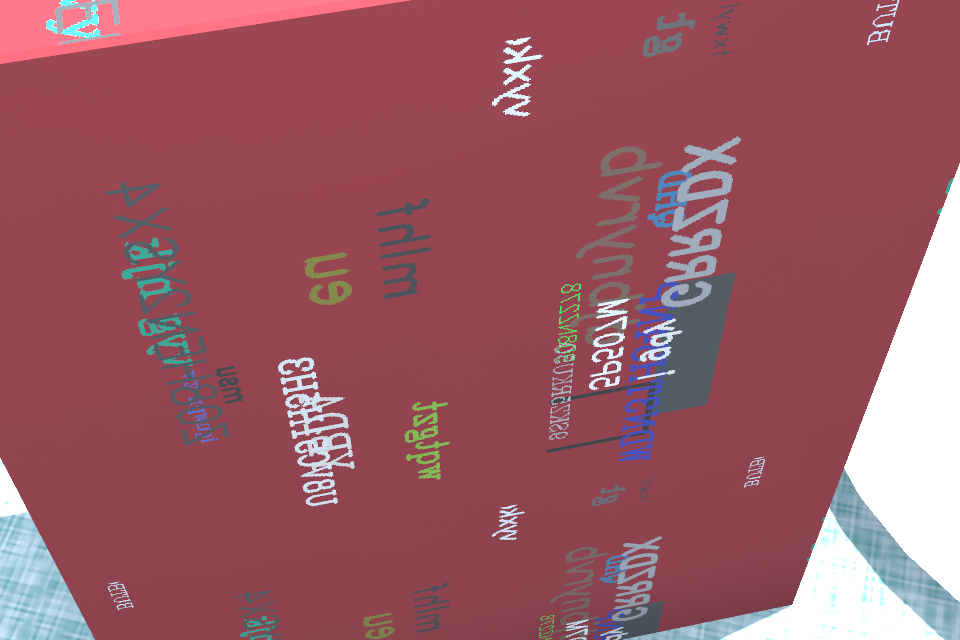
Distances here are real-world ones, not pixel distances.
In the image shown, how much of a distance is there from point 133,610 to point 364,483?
57 millimetres

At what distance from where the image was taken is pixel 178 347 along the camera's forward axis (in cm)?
23.5

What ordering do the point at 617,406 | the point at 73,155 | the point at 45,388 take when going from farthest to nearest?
the point at 617,406, the point at 45,388, the point at 73,155

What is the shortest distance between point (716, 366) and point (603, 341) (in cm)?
2.6

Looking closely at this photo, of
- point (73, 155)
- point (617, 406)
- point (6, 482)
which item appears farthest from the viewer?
point (6, 482)

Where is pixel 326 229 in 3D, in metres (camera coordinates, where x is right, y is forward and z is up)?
(-0.021, 0.219, 0.013)

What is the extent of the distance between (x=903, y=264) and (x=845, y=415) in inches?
1.89

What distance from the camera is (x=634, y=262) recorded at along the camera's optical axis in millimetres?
242

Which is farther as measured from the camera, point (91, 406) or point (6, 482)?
point (6, 482)

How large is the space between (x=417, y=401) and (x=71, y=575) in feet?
0.247

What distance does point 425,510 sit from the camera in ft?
0.962

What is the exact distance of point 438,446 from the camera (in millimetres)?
275

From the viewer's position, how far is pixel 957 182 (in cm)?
43.0

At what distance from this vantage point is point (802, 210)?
0.240 meters

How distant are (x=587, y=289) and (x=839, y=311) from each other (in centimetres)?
4.9

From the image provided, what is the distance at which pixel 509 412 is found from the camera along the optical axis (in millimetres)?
271

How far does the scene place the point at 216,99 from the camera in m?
0.194

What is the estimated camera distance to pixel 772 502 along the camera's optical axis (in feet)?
1.058

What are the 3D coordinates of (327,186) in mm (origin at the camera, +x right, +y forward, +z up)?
(-21, 212, 18)

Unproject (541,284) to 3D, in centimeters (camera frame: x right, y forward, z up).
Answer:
(0.9, 24.1, 0.5)

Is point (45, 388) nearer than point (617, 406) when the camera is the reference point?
Yes

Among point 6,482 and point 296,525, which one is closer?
point 296,525

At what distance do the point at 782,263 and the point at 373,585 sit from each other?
4.46 inches
